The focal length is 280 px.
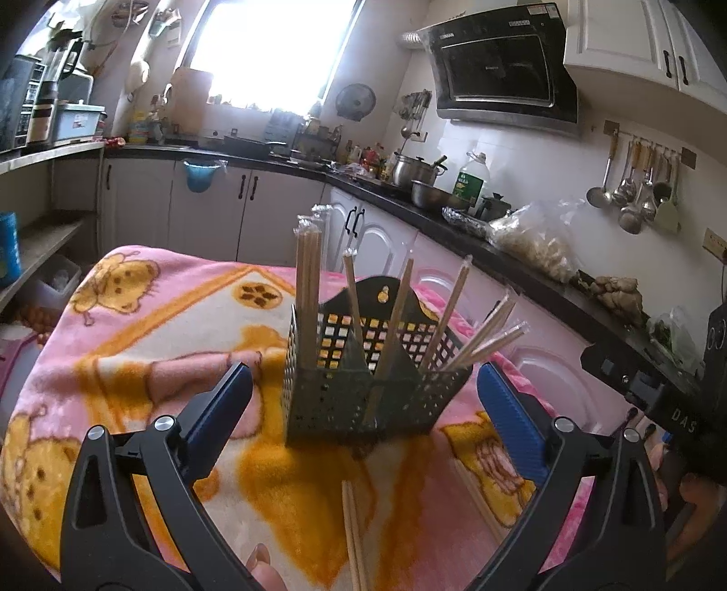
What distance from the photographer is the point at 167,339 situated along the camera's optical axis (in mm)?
299

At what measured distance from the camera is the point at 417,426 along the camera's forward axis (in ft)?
0.957

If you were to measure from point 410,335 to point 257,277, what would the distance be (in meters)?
0.352

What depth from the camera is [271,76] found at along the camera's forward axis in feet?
4.821

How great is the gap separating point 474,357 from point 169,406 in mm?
319

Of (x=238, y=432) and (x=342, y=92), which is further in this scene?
(x=342, y=92)

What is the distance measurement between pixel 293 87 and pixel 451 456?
7.130 feet

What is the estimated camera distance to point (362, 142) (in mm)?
1918

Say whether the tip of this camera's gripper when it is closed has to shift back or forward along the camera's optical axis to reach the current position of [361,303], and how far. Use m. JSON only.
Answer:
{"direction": "forward", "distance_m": 0.146}

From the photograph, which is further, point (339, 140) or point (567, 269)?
point (339, 140)

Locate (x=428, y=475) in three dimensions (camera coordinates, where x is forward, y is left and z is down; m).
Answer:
(0.247, -0.070, 0.199)

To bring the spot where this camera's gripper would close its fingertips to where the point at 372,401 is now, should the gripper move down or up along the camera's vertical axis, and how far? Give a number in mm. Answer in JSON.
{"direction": "down", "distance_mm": 69}

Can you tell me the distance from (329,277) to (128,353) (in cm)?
45.2

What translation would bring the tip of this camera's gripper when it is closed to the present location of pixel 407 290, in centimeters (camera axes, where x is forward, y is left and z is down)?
(14.9, -4.4, -3.5)

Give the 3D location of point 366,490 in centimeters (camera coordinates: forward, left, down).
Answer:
(21.6, -0.3, 19.0)

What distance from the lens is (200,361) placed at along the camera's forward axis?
0.922 feet

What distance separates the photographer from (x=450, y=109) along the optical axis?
1.298m

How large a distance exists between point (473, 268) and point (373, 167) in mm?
1349

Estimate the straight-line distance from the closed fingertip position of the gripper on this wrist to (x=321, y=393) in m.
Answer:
0.111

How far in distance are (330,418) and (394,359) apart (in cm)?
8.8

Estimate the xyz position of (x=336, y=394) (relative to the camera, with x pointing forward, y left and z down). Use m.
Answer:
(0.228, 0.023, 0.090)

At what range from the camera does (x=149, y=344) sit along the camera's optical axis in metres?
0.277

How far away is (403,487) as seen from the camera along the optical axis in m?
0.228

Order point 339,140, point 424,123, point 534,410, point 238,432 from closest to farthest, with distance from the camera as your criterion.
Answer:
point 534,410 → point 238,432 → point 424,123 → point 339,140

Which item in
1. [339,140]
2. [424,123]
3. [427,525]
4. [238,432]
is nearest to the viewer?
[427,525]

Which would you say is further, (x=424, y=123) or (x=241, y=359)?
(x=424, y=123)

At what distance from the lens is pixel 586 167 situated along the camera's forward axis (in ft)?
2.523
